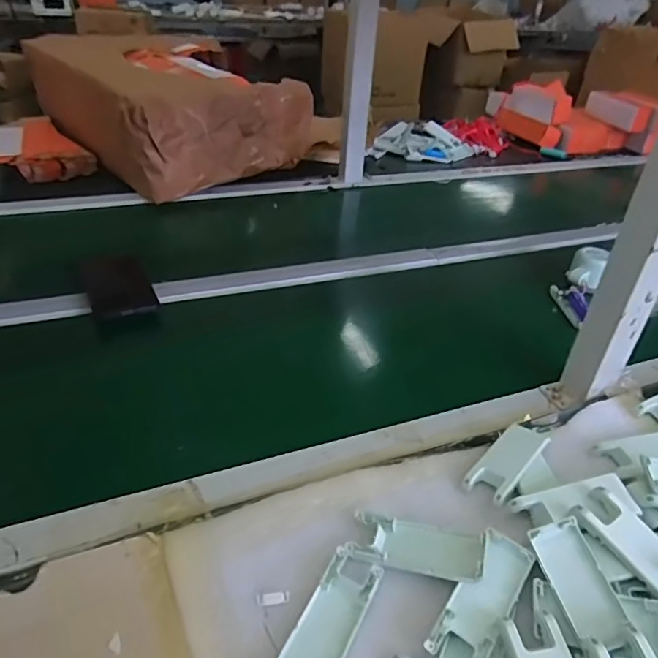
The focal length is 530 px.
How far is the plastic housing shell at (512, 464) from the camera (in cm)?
49.3
